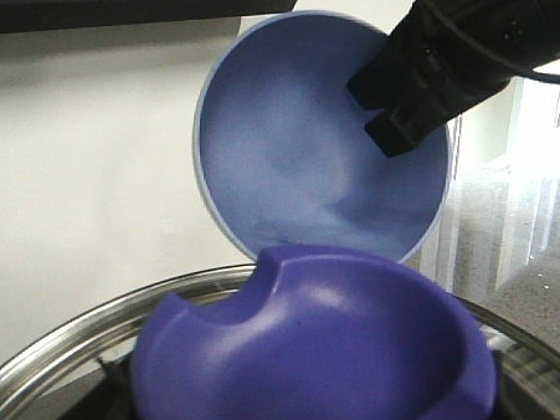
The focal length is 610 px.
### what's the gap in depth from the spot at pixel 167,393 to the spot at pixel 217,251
~21.6 inches

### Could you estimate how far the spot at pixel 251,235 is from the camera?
~13.1 inches

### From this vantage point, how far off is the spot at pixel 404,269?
~4.0 inches

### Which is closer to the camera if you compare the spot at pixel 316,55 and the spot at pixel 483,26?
the spot at pixel 483,26

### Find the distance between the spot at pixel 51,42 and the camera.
~17.8 inches

